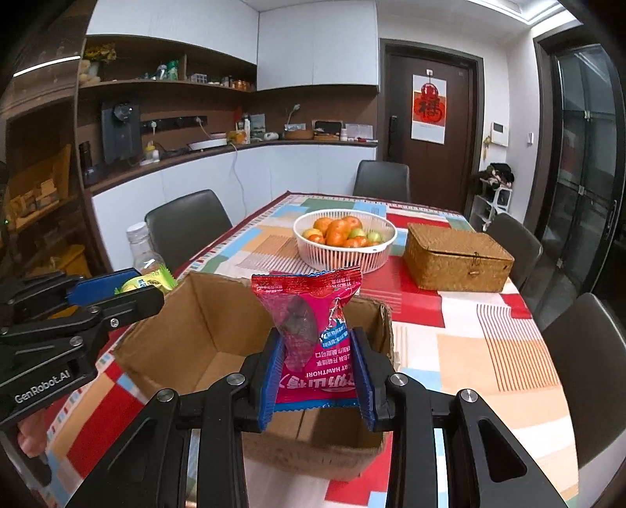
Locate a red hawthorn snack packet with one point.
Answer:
(313, 328)

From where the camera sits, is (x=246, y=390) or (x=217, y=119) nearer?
(x=246, y=390)

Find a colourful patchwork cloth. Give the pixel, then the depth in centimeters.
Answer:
[488, 351], 32.5 centimeters

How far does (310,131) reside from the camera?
1.794 metres

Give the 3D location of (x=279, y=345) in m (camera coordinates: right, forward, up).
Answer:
(-0.016, 0.099, -0.033)

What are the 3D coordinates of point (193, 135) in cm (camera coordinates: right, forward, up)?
(-93.3, 144.2, 100.7)

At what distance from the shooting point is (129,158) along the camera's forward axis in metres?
0.932

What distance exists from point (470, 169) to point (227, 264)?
2.243 meters

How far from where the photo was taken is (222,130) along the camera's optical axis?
1757 mm

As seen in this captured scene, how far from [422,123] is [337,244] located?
205.6cm

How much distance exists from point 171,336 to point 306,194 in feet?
3.343

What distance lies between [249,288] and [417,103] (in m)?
2.352

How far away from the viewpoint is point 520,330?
1.155 ft

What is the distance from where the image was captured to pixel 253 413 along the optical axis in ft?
0.215

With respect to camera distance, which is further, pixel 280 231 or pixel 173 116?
pixel 173 116

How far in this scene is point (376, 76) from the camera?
1327 millimetres

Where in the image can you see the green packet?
[150, 279]

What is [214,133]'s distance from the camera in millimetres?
1639

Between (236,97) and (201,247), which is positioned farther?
(236,97)

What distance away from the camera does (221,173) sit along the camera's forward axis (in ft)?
4.359
